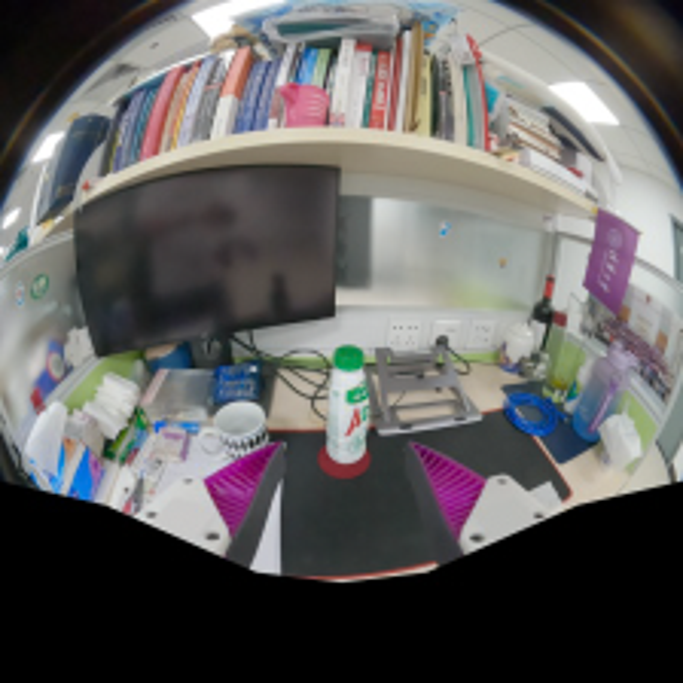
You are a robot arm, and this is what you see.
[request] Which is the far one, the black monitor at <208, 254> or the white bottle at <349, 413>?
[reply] Looks like the black monitor.
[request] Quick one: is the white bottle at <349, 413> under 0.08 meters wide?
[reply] Yes.
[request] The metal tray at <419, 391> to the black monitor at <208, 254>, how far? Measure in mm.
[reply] Straight line: 522 millimeters.
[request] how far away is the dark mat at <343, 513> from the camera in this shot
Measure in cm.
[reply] Roughly 32.3 centimeters.
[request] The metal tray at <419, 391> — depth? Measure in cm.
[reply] Close to 58.5 centimeters.
